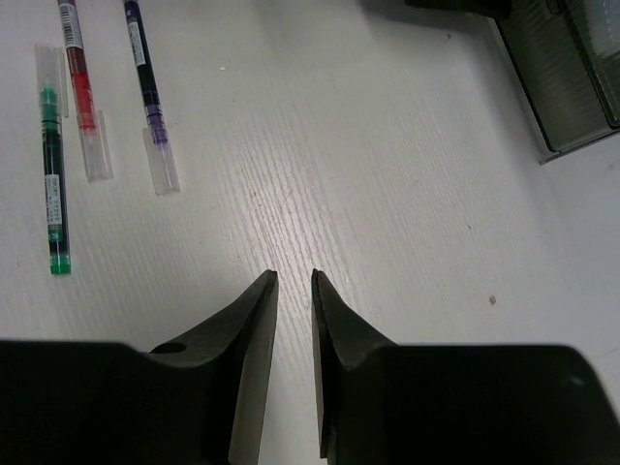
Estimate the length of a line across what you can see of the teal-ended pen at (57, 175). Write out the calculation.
Real span ~ 14.4 cm
Edges: (49, 47), (64, 273)
Span in pixels = sqrt((64 - 49)**2 + (273 - 47)**2) = 226 px
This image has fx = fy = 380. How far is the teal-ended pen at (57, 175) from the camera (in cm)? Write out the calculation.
Distance = focal length * real span / span in pixels = 380 * 14.4 / 226 = 24.2 cm
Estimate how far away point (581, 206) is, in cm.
30.3
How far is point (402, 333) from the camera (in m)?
0.26
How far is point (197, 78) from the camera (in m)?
0.26
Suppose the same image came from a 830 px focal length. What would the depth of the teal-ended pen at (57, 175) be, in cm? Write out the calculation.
Distance = focal length * real span / span in pixels = 830 * 14.4 / 226 = 52.9 cm
